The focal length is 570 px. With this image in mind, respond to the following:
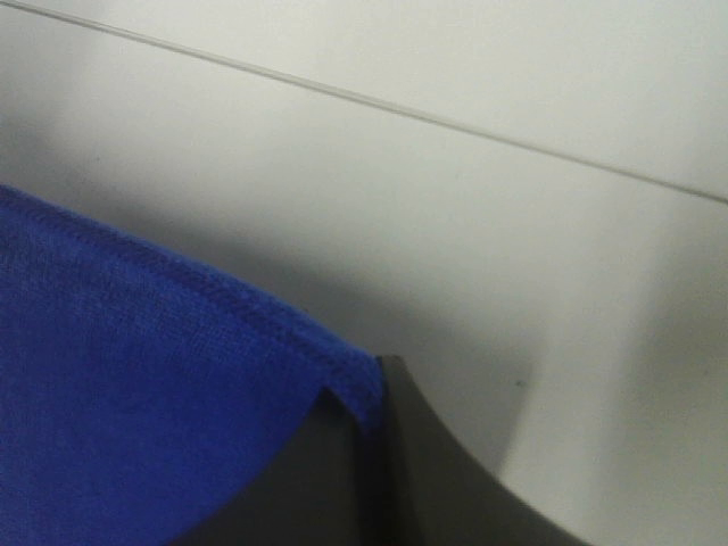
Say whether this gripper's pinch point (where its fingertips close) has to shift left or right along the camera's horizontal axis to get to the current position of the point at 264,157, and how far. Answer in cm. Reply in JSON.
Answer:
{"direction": "left", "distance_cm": 4.4}

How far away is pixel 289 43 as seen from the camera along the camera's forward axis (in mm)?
256

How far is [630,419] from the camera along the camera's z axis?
0.21 metres

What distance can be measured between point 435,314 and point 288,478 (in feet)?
0.51

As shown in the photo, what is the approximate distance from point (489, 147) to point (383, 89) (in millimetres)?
52

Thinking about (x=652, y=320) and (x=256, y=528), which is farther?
(x=652, y=320)

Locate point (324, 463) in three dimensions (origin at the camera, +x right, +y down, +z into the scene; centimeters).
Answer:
(-0.5, 2.9, 7.9)

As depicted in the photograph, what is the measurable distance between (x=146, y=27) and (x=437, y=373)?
0.21 metres

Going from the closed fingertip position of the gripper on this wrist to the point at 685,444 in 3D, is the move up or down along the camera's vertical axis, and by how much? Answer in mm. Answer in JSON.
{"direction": "down", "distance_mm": 36}

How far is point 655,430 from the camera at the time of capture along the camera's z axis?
0.20m

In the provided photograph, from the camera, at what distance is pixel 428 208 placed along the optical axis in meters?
0.23

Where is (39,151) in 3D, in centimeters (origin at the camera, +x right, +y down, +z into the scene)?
(-15.2, -4.7, 26.8)

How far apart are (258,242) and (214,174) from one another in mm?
38

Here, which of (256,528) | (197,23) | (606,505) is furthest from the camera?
(197,23)

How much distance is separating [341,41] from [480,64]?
6.2 centimetres

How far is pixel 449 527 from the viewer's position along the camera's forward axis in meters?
0.06

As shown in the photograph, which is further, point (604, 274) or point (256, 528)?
point (604, 274)

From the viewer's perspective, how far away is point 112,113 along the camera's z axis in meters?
0.27

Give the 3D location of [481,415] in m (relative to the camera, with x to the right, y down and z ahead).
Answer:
(0.044, 0.061, 0.214)

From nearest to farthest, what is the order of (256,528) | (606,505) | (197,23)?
(256,528) → (606,505) → (197,23)

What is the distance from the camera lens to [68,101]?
27.1 cm

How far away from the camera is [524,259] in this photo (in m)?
0.22

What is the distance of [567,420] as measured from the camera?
0.685 ft

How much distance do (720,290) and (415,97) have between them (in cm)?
13.8

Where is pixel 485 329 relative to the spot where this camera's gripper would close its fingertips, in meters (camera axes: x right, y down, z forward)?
(0.046, -0.002, 0.099)

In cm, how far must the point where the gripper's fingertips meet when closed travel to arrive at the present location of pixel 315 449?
3.9

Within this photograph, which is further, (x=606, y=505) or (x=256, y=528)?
(x=606, y=505)
